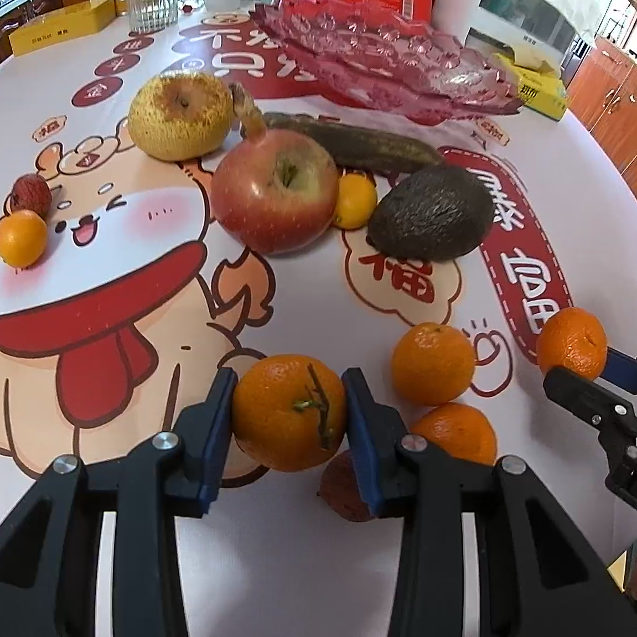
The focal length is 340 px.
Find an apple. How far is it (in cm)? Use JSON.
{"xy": [275, 186], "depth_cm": 14.6}
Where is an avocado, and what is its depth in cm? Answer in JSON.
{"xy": [438, 216], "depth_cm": 16.8}
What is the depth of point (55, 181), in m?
0.201
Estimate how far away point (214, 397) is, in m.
0.097
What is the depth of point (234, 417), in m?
0.100
